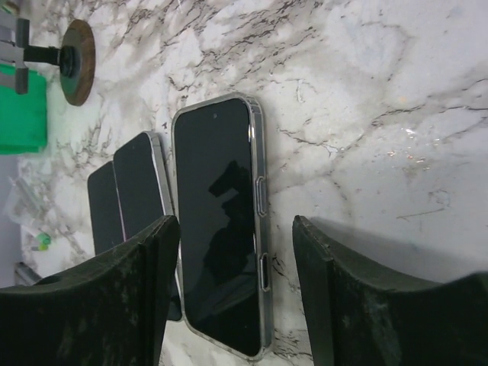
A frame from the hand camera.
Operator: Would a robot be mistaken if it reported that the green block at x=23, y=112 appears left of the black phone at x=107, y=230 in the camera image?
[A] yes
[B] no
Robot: [B] no
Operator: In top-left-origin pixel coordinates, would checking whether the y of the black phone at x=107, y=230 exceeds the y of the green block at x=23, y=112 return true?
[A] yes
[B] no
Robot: [A] yes
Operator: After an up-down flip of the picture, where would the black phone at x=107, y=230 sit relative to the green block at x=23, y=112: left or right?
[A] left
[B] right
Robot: [B] right
